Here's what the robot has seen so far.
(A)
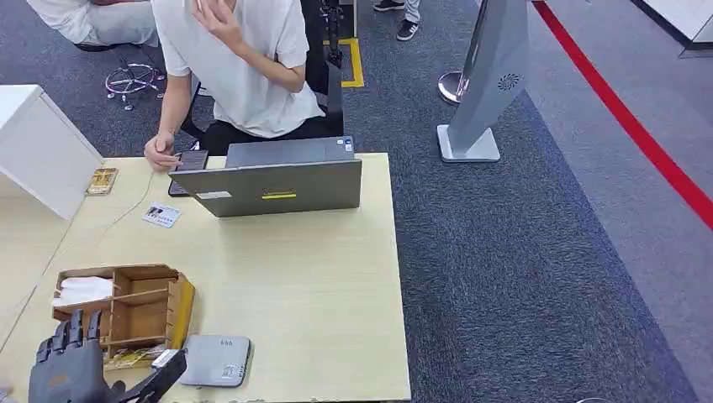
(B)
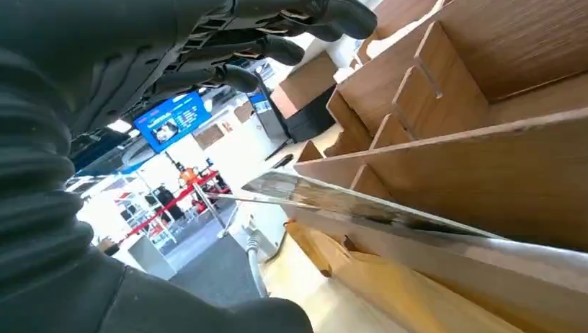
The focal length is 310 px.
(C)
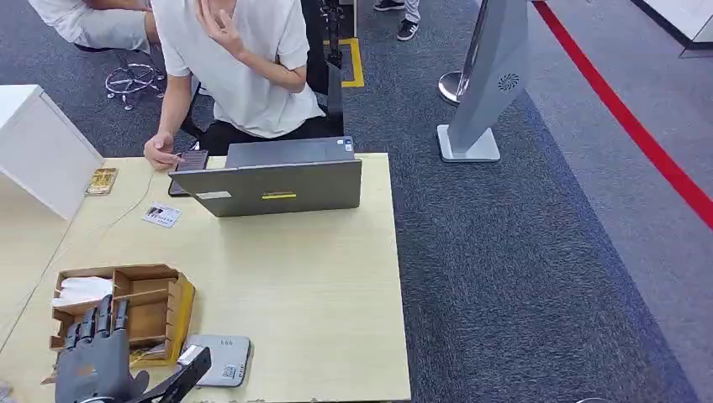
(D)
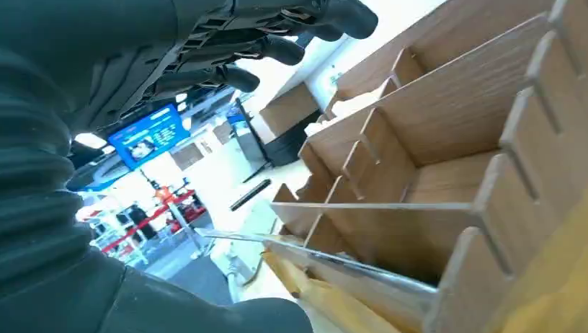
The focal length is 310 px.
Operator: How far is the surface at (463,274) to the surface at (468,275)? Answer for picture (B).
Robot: around 0.1 cm
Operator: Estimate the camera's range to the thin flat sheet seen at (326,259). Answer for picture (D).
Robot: around 14.0 cm
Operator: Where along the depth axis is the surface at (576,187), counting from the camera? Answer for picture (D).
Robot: around 10.2 cm
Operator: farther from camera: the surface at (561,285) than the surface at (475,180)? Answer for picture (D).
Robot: no
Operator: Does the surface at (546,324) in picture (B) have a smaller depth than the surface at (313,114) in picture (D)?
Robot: yes
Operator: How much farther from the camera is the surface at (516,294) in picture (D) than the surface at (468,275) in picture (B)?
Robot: 2.3 cm
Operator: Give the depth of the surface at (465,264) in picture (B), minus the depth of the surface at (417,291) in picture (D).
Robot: -2.4 cm
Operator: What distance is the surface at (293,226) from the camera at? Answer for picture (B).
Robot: around 21.4 cm
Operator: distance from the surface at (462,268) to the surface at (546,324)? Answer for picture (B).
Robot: around 1.6 cm
